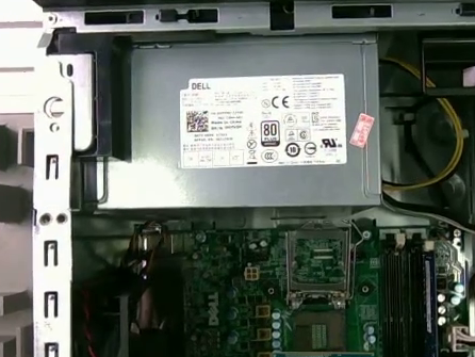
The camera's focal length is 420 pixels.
Tell me how wide the grey power supply at pixel 247,124 is.
(A) 15.8 centimeters (B) 7.9 centimeters (C) 3.9 centimeters (D) 31.8 centimeters
Answer:
B
Find the distance between the open socket at pixel 321,331 and the camera.
(A) 22.9 centimeters (B) 48.6 centimeters (C) 33.4 centimeters (D) 70.7 centimeters
Answer:
C
Whats the length of the grey power supply at pixel 247,124
(A) 64.3 centimeters (B) 11.5 centimeters (C) 36.2 centimeters (D) 20.4 centimeters
Answer:
B
need distance the grey power supply at pixel 247,124 to the open socket at pixel 321,331
(A) 1.9 centimeters (B) 9.0 centimeters (C) 19.4 centimeters (D) 4.2 centimeters
Answer:
C
